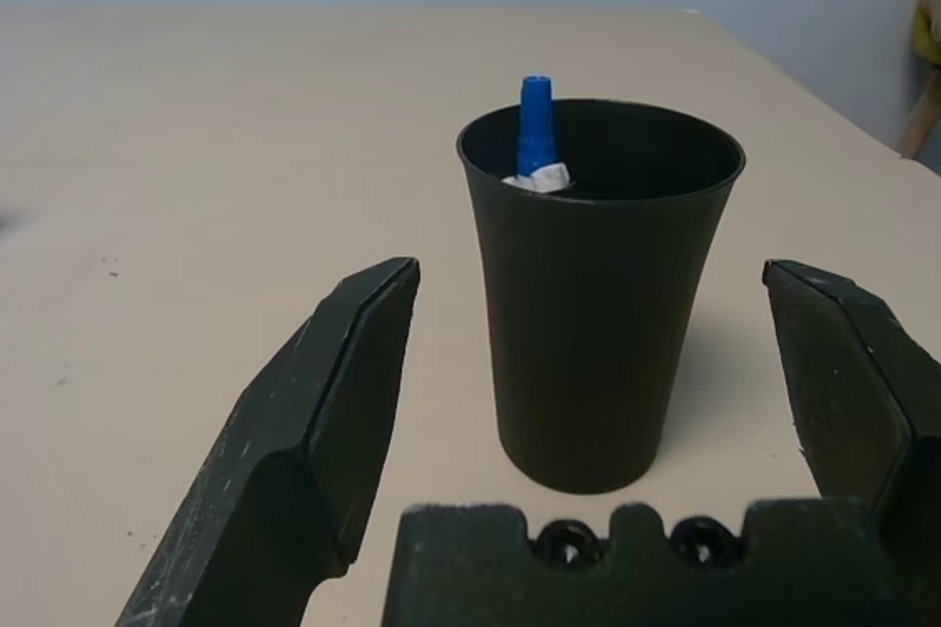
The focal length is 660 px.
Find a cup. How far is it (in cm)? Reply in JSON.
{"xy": [593, 267], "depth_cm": 16.2}
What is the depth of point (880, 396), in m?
0.085
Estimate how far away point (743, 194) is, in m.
0.431
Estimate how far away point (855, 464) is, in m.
0.090
